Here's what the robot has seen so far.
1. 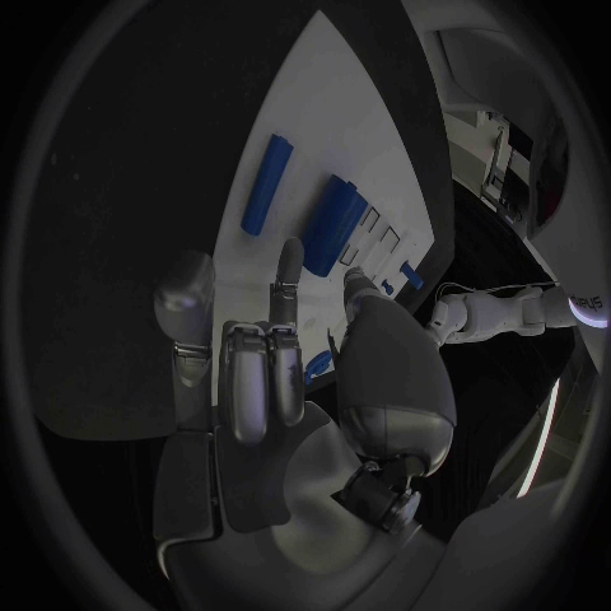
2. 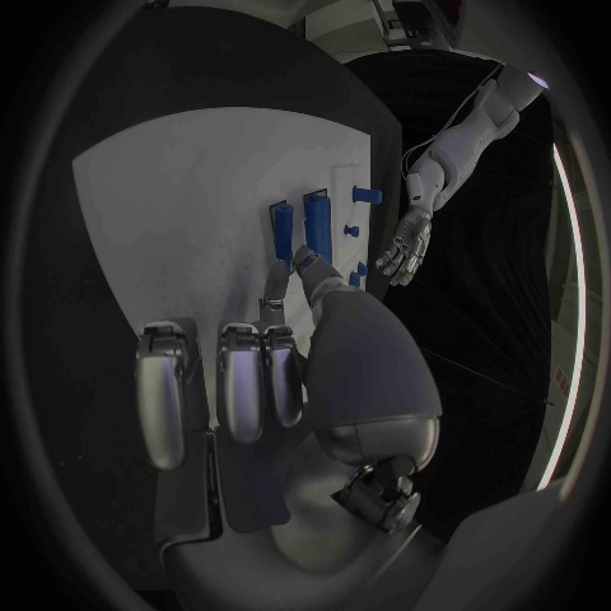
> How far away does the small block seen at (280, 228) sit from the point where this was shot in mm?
128 mm.
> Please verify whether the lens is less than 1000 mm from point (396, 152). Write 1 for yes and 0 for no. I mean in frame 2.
1
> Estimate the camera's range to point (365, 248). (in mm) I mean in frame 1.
177 mm.
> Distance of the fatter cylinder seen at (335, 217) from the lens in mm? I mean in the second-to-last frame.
113 mm.
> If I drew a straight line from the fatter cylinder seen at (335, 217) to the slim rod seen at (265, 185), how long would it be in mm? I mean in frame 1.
51 mm.
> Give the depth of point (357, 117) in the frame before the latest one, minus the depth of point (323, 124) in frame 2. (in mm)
-64 mm.
